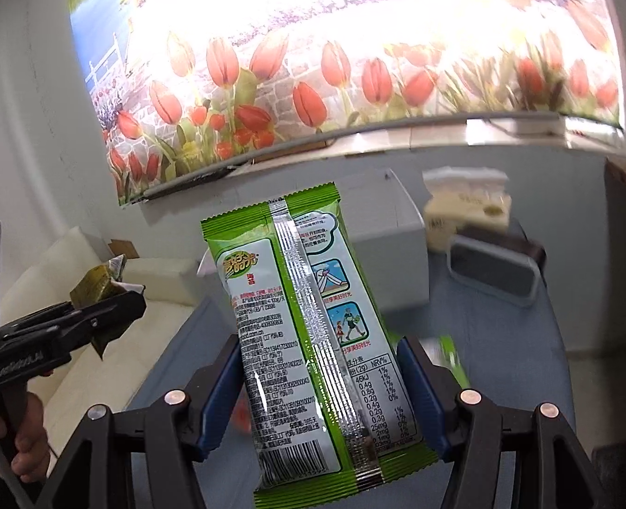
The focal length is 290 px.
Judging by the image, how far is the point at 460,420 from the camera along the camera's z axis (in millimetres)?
62

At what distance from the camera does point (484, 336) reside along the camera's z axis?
284mm

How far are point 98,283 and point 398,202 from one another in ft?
1.31

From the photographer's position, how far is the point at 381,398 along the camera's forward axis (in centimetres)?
9.0

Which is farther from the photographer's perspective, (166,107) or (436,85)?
(166,107)

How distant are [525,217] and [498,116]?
0.23 meters

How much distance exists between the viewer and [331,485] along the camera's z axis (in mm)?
73

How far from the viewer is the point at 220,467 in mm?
237

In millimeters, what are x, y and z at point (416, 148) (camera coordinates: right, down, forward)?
(208, -217, 529)

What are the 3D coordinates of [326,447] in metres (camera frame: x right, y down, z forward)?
(0.004, 0.064, 0.079)

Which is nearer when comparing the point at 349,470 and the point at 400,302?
the point at 349,470

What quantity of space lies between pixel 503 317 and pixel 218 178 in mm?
729

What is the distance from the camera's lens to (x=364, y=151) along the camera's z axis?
0.58m

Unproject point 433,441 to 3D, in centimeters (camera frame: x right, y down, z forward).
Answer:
(3.4, 5.3, 6.3)

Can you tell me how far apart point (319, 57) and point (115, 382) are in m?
1.09

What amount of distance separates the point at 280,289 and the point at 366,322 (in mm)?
36

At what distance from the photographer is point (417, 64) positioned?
42.9 cm

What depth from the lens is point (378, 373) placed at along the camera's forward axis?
0.312 feet

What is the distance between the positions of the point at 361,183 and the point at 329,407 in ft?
1.44

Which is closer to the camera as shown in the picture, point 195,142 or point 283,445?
point 283,445

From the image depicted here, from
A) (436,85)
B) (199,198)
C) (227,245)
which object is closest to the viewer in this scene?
(227,245)

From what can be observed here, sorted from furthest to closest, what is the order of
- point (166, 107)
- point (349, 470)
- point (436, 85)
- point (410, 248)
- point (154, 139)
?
point (154, 139)
point (166, 107)
point (436, 85)
point (410, 248)
point (349, 470)

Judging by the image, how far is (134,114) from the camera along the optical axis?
0.63m
